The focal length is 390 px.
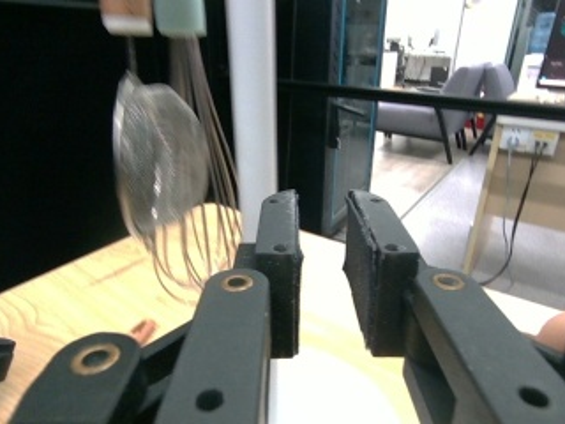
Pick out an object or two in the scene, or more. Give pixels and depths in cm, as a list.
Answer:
- pole [251, 106]: 16.5 cm

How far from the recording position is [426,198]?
2441 mm

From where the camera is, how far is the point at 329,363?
0.358m

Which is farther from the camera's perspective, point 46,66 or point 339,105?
point 339,105

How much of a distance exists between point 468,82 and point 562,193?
208.1cm

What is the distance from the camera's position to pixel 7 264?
112.5cm

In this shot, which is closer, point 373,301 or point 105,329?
point 373,301

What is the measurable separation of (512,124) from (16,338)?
1445 mm

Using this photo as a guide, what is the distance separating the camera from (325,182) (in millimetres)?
1629

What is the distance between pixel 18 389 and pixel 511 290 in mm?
1753

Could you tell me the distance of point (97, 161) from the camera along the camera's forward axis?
1242 mm

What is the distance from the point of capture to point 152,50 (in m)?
1.262

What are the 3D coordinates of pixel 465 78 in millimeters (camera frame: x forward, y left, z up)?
(3001, -1466, 1069)

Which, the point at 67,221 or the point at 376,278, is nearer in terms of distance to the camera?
the point at 376,278

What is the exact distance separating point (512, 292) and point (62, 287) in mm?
1691

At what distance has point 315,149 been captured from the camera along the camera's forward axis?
5.106ft

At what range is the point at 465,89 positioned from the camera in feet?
10.004

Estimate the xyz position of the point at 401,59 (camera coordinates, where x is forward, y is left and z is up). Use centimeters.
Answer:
(451.8, -142.9, 182.9)
